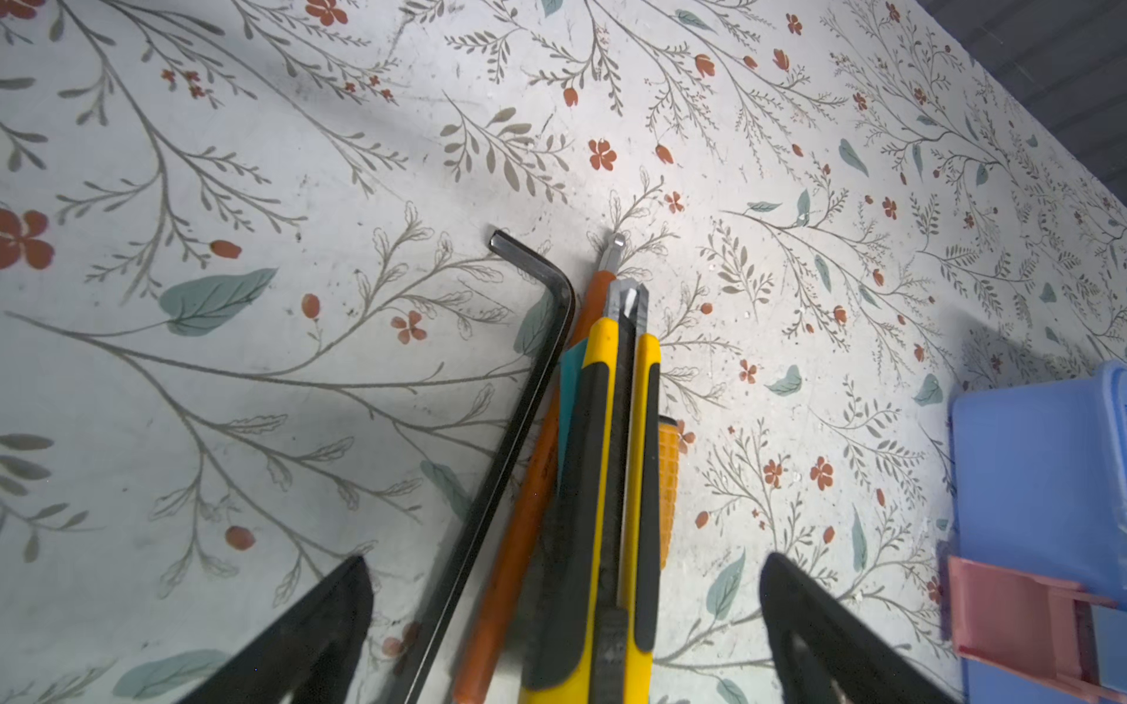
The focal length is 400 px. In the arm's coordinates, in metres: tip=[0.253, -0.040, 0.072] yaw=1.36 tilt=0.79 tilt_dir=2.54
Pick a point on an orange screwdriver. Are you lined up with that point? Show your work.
Orange screwdriver: pixel (499, 599)
Going straight down, the gripper lands at: (504, 537)
Error right in the image ≈ -0.002 m
Error up in the image ≈ -0.019 m
Image right, in the arm's axes = (cos(yaw), sin(yaw)) = (cos(1.36), sin(1.36)) = (0.209, 0.978)
Image up, in the arm's axes = (-sin(yaw), cos(yaw)) = (-0.978, 0.209)
Move = error right * image right + error up * image up = -0.002 * (0.209, 0.978) + (-0.019) * (-0.978, 0.209) = (0.018, -0.006) m
New position = tip + move = (0.253, -0.040) + (0.018, -0.006) = (0.271, -0.046) m
Length of the move = sqrt(0.018^2 + (-0.006)^2) = 0.019 m
Lined up (within 0.02 m)? 0.019 < 0.02, so yes
